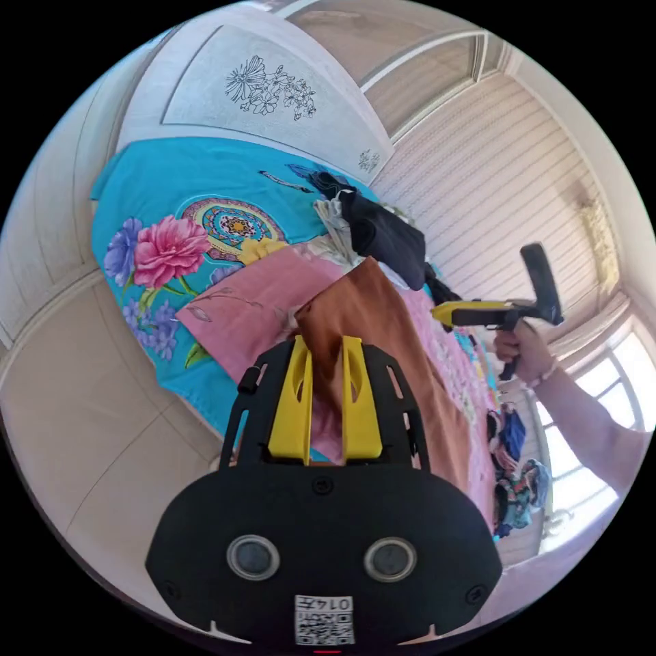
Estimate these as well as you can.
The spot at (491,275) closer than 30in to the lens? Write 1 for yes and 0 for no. 0
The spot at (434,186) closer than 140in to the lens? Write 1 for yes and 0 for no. 1
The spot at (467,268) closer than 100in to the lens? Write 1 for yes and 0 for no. 1
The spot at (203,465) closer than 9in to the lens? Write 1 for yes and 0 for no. 0
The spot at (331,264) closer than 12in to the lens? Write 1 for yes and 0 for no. 0
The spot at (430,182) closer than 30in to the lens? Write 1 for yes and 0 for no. 0
